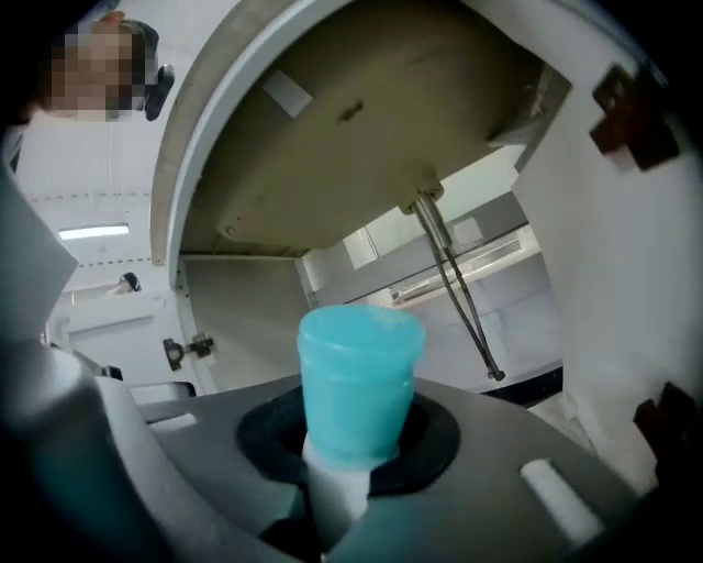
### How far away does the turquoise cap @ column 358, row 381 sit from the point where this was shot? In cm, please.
5.5 centimeters

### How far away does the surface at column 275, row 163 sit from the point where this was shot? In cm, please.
14.1 centimeters

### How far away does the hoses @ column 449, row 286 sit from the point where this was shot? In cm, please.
35.1 centimeters

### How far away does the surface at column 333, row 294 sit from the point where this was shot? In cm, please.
55.8 centimeters

